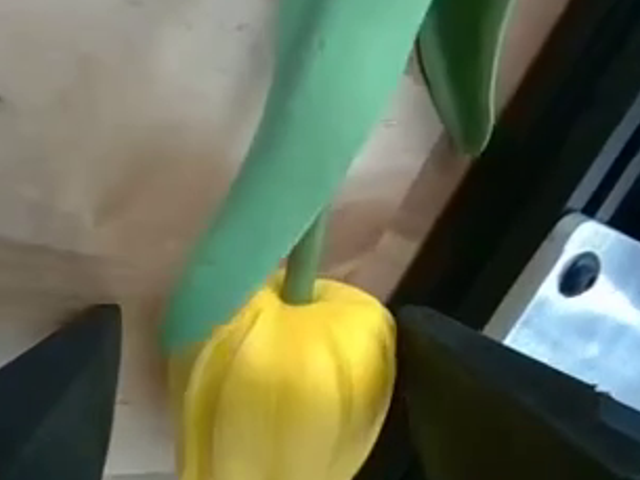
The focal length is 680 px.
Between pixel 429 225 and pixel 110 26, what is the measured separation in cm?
8.1

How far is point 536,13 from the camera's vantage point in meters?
0.132

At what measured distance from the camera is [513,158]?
0.463 feet

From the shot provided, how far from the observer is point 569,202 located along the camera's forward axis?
0.447 feet

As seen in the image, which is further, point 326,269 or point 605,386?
point 605,386

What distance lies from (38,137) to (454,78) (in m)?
0.066

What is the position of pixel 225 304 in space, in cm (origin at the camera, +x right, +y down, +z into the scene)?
(-1.2, 0.8, 8.8)

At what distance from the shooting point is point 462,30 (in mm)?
108

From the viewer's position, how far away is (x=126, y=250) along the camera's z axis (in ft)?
0.338

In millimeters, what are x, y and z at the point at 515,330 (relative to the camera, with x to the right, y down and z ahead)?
(37, 17, 139)

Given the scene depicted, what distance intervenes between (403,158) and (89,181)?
2.39 inches

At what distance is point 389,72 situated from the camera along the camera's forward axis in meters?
0.083

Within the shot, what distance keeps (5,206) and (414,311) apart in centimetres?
6.2

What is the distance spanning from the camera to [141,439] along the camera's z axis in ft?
0.416

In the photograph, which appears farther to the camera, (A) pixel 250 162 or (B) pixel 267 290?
(B) pixel 267 290

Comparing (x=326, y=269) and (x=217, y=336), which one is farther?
(x=326, y=269)

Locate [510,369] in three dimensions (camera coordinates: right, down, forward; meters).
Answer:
(0.022, 0.016, 0.087)

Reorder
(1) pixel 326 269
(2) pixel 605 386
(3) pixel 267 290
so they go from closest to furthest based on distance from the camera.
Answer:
(3) pixel 267 290
(1) pixel 326 269
(2) pixel 605 386

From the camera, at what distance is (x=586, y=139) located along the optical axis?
0.136 meters

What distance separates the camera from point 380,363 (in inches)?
4.06

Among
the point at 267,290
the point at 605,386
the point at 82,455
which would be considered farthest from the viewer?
the point at 605,386

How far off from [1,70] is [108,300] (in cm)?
4.2

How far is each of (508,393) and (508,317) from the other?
2.32 inches
